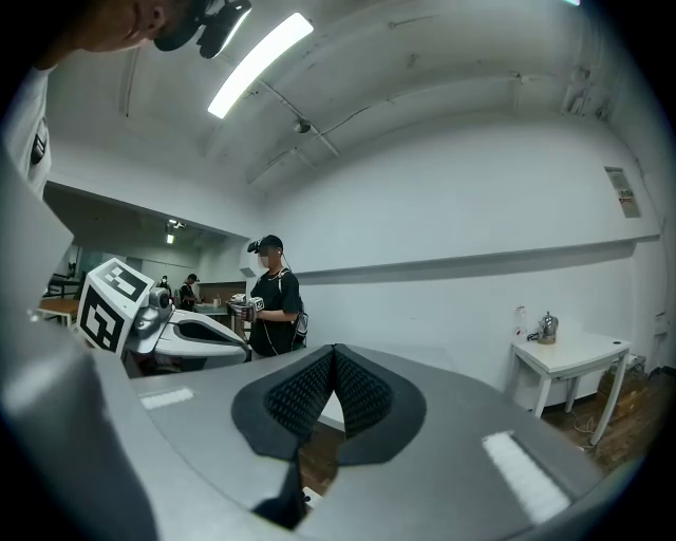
| point (393,136) observed depth (metres) | 1.4 |
| distance from camera to point (371,285) (metres) | 1.5 |
| point (361,279) distance from viewpoint (metres) | 1.5 |
| camera depth of point (404,150) (metres) | 1.3 |
| far object point (351,249) vs point (401,236) | point (351,249) |
